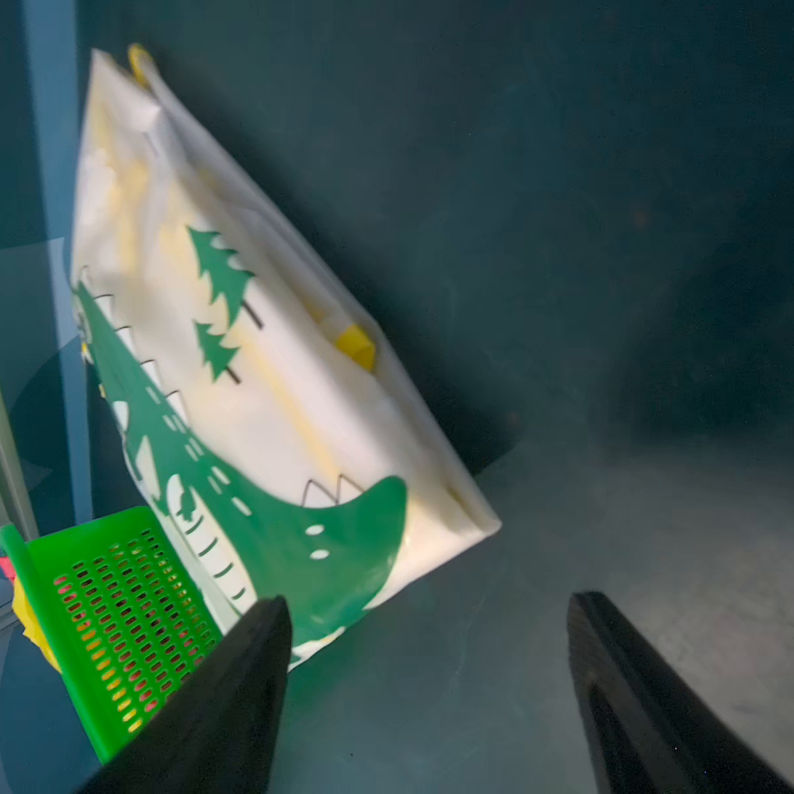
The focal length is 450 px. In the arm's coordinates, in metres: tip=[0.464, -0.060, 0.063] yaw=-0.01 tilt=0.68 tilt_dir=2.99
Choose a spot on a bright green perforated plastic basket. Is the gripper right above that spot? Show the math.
Bright green perforated plastic basket: at (111, 591)
Spot straight below the gripper: (529, 512)
Gap right in the image ≈ -0.293 m
Gap up in the image ≈ -0.174 m
Image right, in the arm's axes = (cos(yaw), sin(yaw)) = (cos(-0.01), sin(-0.01)) = (1.000, -0.010)
Image up, in the arm's axes = (-sin(yaw), cos(yaw)) = (0.010, 1.000)
Move = gap right × image right + gap up × image up = -0.293 × (1.000, -0.010) + (-0.174) × (0.010, 1.000) = (-0.295, -0.171) m
Goal = tip + move = (0.464, -0.060) + (-0.295, -0.171) = (0.169, -0.231) m
Length of the move = √((-0.295)² + (-0.171)²) = 0.341 m
Lined up (within 0.02 m)? 0.341 ≥ 0.02, so no
